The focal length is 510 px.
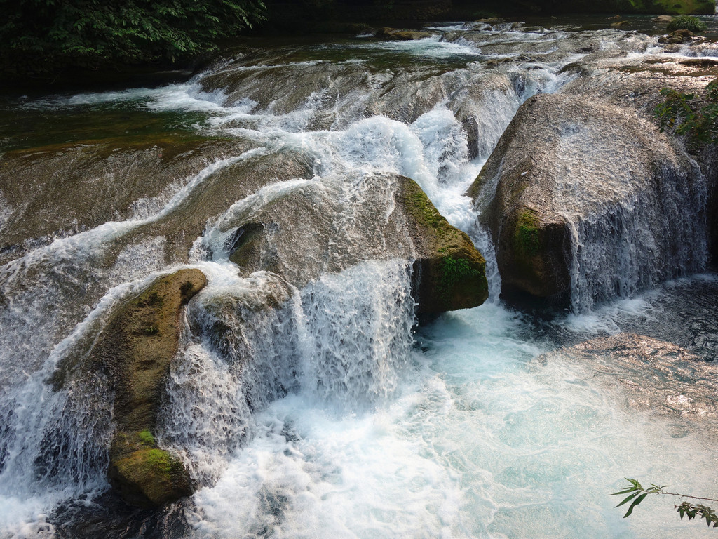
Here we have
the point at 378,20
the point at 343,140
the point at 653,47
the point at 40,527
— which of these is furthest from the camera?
the point at 378,20

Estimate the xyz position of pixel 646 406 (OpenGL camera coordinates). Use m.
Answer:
(3.23, -1.54, -5.75)

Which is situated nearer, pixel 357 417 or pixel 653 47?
pixel 357 417

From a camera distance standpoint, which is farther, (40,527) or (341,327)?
(341,327)

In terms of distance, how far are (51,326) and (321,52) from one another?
1294 centimetres

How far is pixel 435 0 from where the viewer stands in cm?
2458

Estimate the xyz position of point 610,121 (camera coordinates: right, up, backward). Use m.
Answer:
(4.22, 2.48, -8.59)

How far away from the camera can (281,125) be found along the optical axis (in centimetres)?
1054

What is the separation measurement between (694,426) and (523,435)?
1805 mm

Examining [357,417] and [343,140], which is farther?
[343,140]

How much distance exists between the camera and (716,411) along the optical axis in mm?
5613

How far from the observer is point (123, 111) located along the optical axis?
37.8 feet

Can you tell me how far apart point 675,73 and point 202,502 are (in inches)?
424

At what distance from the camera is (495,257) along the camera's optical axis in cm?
760

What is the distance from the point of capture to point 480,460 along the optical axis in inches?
206

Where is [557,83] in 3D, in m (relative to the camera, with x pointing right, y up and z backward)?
(4.59, 4.30, -11.81)

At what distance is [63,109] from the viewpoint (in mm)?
11617

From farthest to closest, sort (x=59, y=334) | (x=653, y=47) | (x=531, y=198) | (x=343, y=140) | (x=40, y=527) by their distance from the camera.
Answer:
(x=653, y=47) > (x=343, y=140) > (x=531, y=198) > (x=59, y=334) > (x=40, y=527)

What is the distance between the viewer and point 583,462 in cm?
515

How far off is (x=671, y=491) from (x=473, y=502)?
1806mm

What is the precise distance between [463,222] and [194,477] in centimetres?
530

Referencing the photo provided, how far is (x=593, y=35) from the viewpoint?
16656mm

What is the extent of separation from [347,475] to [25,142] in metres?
8.41
